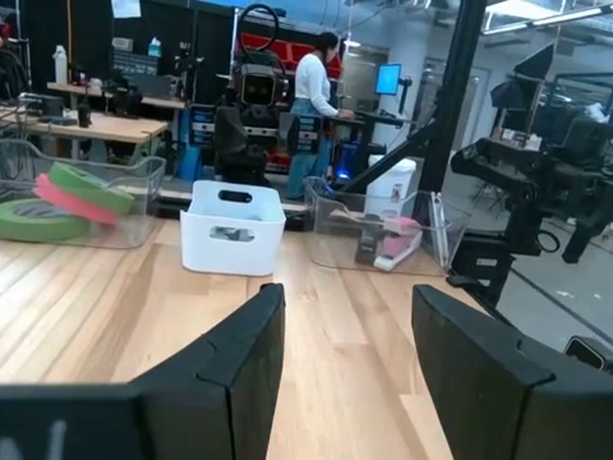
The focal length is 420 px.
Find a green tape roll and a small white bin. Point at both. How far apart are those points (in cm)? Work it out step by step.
Green tape roll: at (31, 221), depth ≈ 55.8 cm
Small white bin: at (231, 222), depth ≈ 52.8 cm
Difference across the image ≈ 28.0 cm
Depth difference = 55.8 − 52.8 = 3.0 cm
Straight-line distance = √(difference across the image² + depth difference²) = √(28.0² + 3.0²) = 28.2 cm
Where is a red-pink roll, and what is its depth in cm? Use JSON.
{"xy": [50, 193], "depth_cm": 57.2}
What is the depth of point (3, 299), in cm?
42.3
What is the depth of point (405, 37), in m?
4.444
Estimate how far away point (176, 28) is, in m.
4.423
